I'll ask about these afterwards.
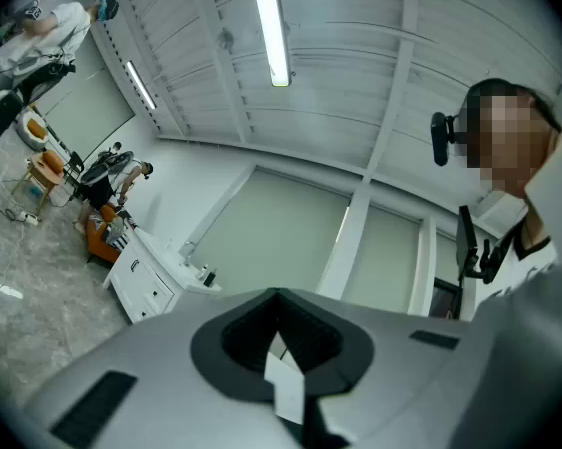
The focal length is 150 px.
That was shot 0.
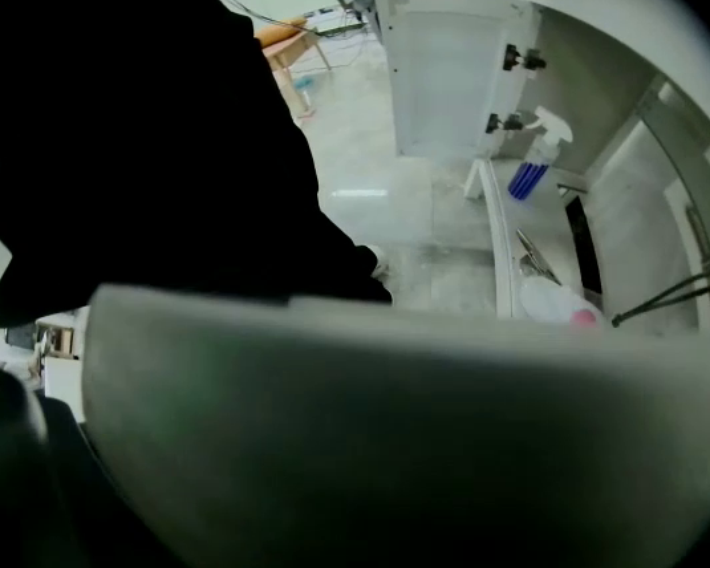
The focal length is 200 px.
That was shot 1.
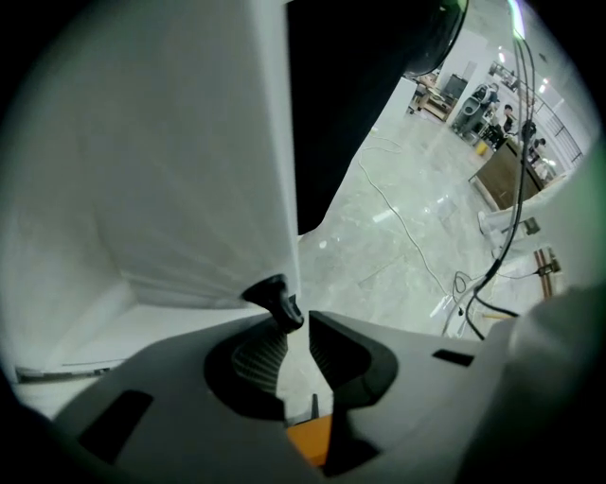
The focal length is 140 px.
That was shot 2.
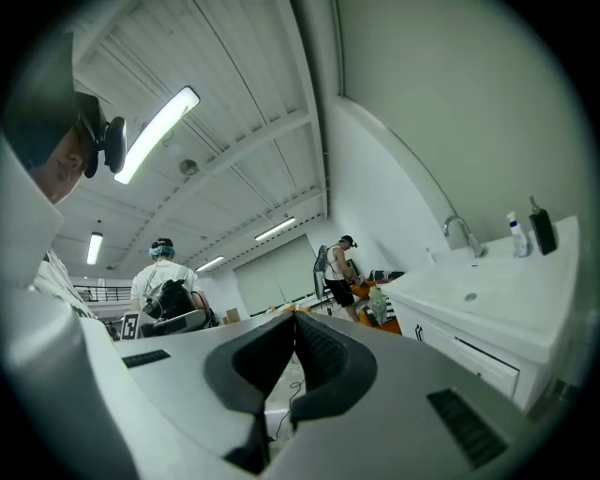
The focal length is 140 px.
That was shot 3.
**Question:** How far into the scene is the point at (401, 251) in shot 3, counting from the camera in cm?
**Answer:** 134 centimetres

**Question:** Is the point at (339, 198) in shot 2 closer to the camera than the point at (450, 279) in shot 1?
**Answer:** yep

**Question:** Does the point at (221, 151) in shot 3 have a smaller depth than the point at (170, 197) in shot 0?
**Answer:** yep

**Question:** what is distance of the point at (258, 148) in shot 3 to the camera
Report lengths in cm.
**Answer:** 175 centimetres

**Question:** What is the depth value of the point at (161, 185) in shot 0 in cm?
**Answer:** 233 centimetres

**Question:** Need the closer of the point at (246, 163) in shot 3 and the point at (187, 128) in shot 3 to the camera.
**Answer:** the point at (187, 128) in shot 3

